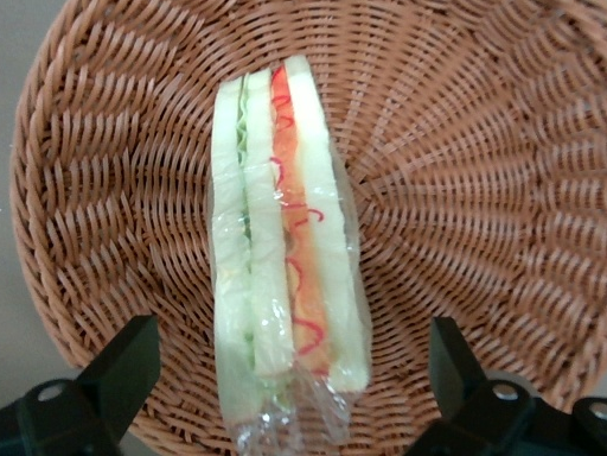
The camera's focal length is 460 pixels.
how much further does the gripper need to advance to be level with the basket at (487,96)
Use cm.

Approx. 8.6 cm

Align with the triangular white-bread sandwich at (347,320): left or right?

Right

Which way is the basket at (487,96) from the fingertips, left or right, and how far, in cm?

9.3 cm right

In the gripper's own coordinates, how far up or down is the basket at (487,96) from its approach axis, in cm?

8.0 cm up

